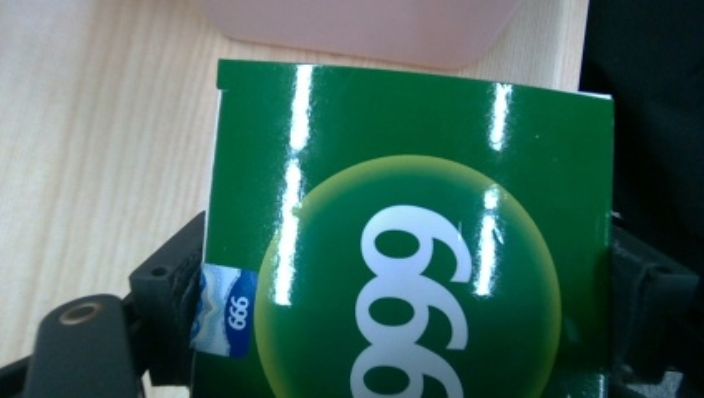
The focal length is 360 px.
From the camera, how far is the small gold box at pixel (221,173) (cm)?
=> I can't see the small gold box here.
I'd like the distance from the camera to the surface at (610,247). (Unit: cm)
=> 7.2cm or so.
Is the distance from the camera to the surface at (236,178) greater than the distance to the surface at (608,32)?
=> no
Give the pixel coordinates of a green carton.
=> (399,249)
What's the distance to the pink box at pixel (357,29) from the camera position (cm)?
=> 16.1cm.
